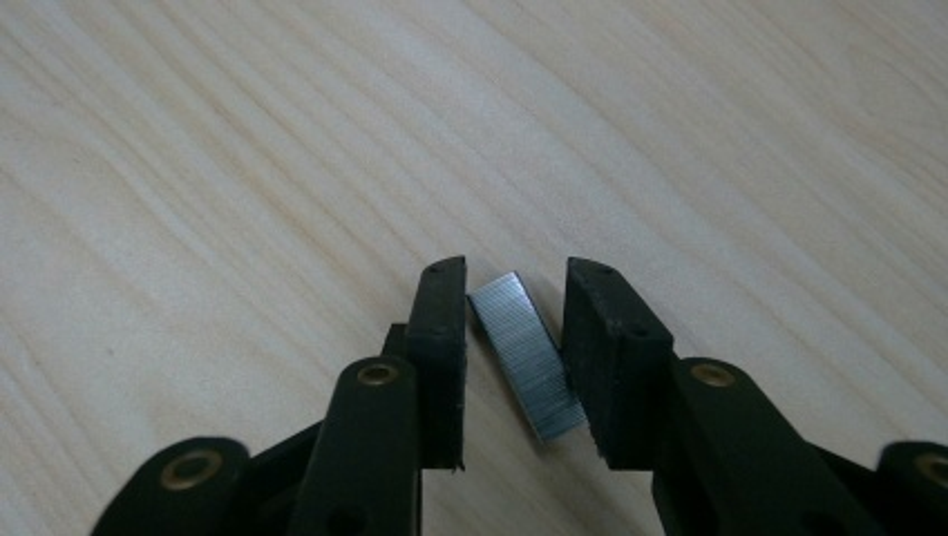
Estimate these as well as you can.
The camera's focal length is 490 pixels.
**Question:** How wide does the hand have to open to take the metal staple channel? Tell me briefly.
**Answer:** From the image, the width of the metal staple channel is estimated at 1.0 cm.

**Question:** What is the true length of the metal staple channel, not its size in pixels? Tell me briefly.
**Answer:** At its longest, the metal staple channel measures roughly 3.0 cm.

